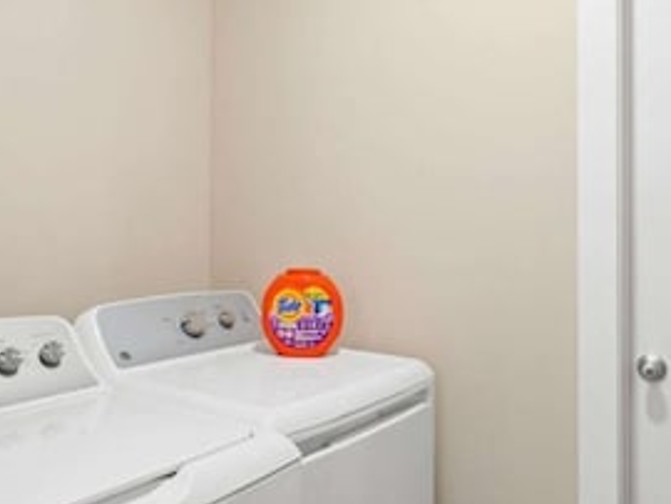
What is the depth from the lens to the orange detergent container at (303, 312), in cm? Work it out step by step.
Edges: (302, 267), (302, 358)
Actual span across the line of sight ≈ 23.8 cm
Span in pixels = 358 - 267 = 91 px
Focal length ≈ 660 px
Distance = focal length × actual span / span in pixels = 660 × 23.8 / 91 = 172.6 cm
